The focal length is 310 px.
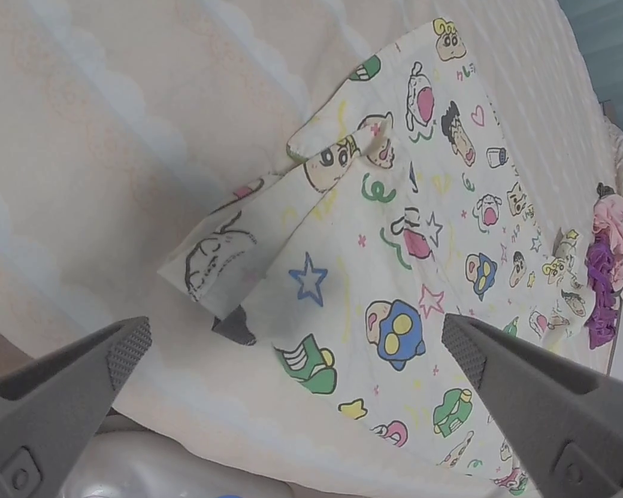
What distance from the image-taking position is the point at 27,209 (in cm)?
9.7

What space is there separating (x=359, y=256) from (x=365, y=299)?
0.025 m

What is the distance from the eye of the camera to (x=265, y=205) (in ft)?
0.461

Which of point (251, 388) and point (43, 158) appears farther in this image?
point (251, 388)

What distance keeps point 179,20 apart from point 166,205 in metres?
0.096

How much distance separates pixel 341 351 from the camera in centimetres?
17.3

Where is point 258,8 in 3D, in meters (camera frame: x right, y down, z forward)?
(-0.031, -0.139, 0.145)

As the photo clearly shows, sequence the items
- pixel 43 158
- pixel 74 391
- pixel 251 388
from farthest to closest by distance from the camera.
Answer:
pixel 251 388 → pixel 43 158 → pixel 74 391

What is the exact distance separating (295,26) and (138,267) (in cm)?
16.4

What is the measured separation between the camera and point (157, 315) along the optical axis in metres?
0.131

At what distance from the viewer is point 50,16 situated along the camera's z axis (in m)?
0.087

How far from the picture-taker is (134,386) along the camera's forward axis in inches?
5.12

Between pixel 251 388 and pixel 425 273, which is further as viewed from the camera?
pixel 425 273

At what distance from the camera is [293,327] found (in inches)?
5.99

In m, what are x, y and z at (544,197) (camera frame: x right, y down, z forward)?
(0.353, -0.060, 0.407)

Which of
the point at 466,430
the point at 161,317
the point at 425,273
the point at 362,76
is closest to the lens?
the point at 161,317

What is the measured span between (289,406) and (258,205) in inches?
4.46

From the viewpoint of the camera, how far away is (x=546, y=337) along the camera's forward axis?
0.386m

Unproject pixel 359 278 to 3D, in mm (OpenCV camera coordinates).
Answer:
(26, 16, 175)

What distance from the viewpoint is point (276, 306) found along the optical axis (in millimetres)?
146

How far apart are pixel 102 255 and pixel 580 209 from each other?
2.657 ft

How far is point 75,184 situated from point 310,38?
15.8 cm

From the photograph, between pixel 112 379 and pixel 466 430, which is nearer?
pixel 112 379
